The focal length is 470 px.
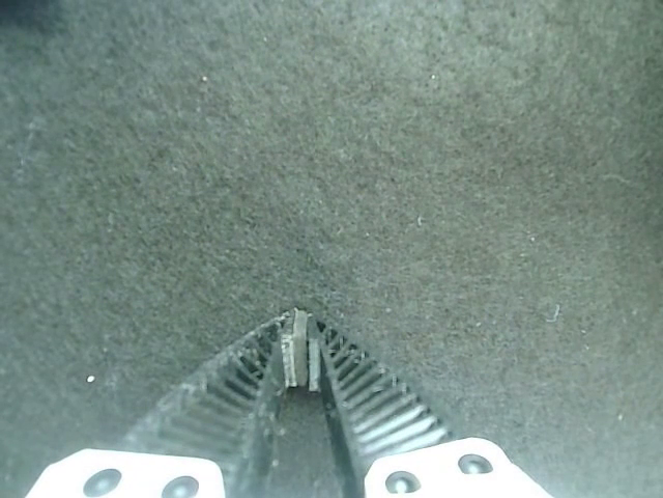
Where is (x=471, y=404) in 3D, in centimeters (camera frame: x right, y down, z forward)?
(3.7, 4.4, 13.4)

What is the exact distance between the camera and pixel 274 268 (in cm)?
12.6

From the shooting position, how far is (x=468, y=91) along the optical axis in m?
0.125

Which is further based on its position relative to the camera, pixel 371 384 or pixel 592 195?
pixel 592 195

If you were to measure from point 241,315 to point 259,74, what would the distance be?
0.064 m

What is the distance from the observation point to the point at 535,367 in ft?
0.440

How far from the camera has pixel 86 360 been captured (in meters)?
0.125

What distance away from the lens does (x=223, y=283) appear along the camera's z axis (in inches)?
4.94

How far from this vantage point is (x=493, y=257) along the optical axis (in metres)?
0.130

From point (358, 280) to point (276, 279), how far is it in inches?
0.89

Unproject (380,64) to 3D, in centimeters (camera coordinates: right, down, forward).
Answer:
(1.0, -4.8, 12.2)

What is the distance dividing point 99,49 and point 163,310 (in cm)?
6.8

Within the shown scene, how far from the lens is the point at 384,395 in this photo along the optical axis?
0.322 ft

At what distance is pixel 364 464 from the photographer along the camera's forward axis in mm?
82

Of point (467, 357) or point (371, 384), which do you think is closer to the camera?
point (371, 384)

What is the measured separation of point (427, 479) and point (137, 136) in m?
0.103

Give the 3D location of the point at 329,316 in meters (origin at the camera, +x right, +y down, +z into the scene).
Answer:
(-0.004, 0.019, 0.129)

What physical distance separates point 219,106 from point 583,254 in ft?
0.351

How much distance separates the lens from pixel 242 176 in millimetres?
123

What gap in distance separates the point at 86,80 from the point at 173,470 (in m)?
0.096
